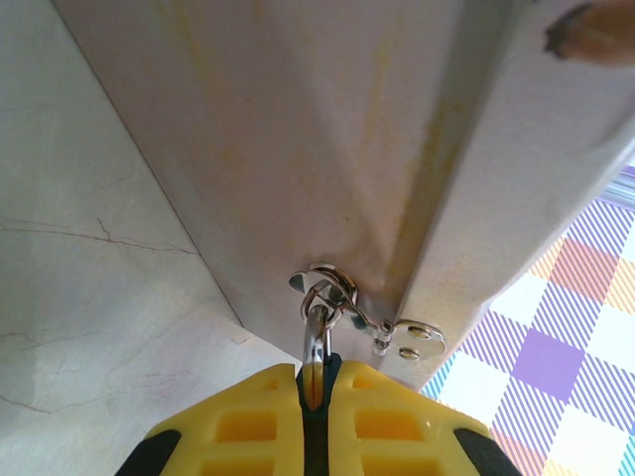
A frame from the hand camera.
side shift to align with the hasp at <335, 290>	right: 0.005 metres
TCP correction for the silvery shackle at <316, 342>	right: 0.000 metres / up: 0.014 metres
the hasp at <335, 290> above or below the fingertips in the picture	above
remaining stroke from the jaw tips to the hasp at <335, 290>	0.009 metres
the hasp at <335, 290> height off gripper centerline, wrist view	up: 0.021 metres
